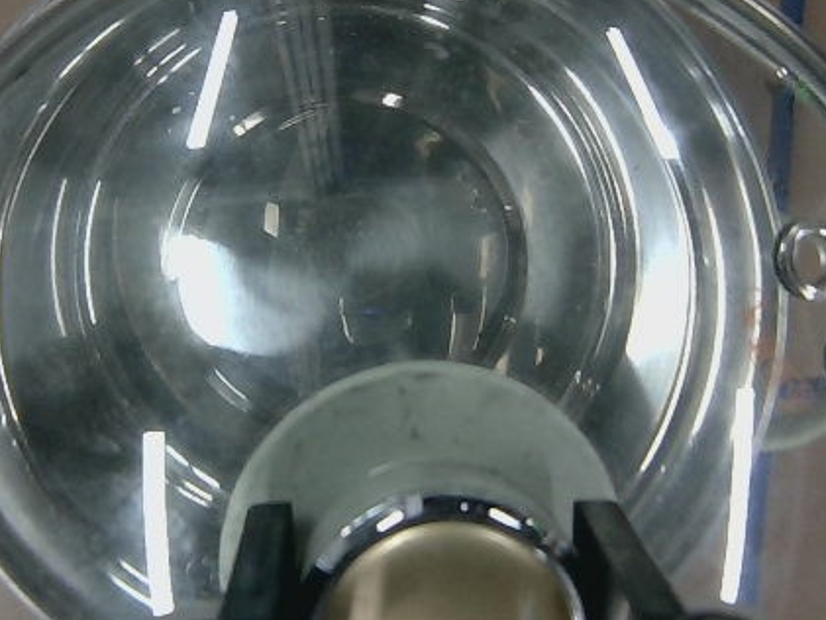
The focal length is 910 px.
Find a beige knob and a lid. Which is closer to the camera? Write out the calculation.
Beige knob: at (450, 607), depth ≈ 13.3 cm
Lid: at (336, 126), depth ≈ 24.1 cm
Depths: 13.3 < 24.1
Closer to the camera: beige knob
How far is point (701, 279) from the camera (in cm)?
25.5
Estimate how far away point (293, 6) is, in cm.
21.4
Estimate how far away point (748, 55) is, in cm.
19.8
